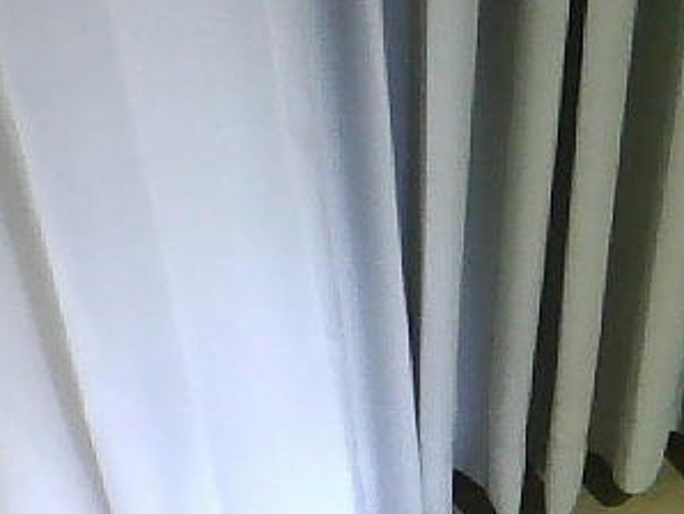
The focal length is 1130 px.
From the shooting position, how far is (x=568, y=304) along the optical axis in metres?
1.201

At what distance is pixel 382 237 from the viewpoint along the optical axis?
1105 millimetres

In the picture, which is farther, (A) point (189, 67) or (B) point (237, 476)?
(B) point (237, 476)

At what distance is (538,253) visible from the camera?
1.175 metres

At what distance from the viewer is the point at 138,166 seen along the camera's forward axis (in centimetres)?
89.8

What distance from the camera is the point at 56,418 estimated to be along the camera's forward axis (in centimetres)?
94.3

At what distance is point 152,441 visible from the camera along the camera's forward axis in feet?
3.173

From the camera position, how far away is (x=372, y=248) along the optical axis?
1.111 m

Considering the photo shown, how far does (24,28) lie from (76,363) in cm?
26.7

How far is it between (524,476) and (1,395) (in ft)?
2.371

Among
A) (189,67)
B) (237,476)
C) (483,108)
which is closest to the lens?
(189,67)

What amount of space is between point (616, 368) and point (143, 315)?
620mm

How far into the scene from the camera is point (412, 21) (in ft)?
3.395

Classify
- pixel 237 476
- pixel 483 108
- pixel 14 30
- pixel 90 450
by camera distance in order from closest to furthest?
pixel 14 30
pixel 90 450
pixel 237 476
pixel 483 108

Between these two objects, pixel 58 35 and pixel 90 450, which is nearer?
pixel 58 35

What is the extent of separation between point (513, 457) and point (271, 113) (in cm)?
59.0

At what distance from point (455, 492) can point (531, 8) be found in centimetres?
65.0

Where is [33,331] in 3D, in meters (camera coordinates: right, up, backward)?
(-0.254, -0.061, -0.915)

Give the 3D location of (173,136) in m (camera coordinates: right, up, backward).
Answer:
(-0.132, 0.096, -0.897)

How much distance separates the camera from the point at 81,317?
2.903ft

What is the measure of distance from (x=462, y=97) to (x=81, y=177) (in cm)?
37.5

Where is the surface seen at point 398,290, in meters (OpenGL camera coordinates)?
(0.055, -0.033, -1.141)

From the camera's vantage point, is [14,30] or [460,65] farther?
[460,65]
